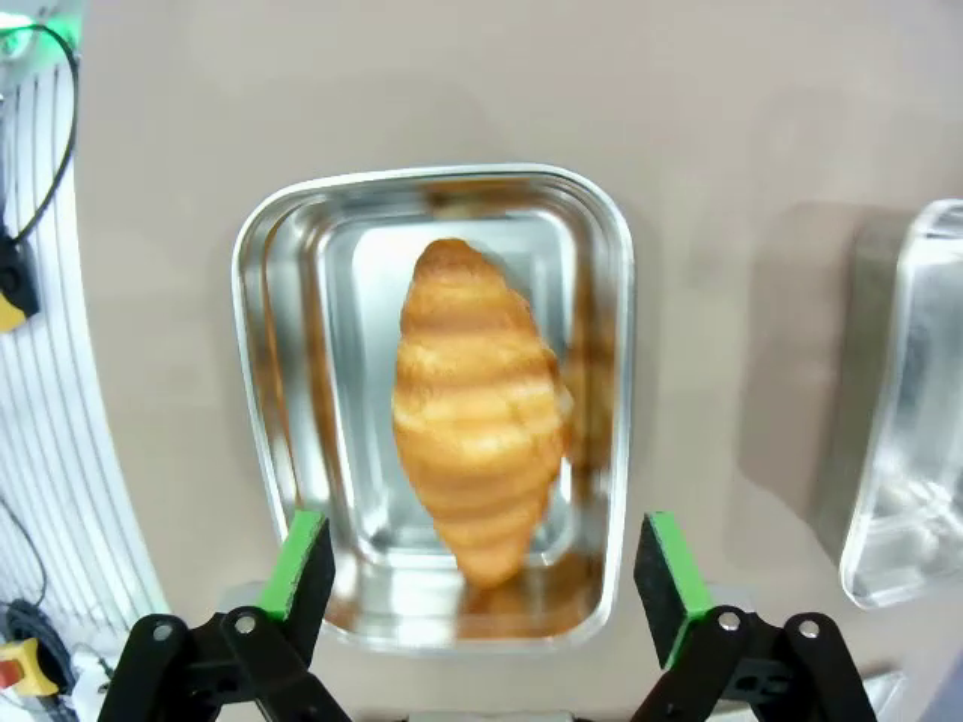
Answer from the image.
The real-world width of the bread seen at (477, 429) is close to 6.6cm.
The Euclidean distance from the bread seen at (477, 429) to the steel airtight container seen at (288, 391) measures 7.5cm.
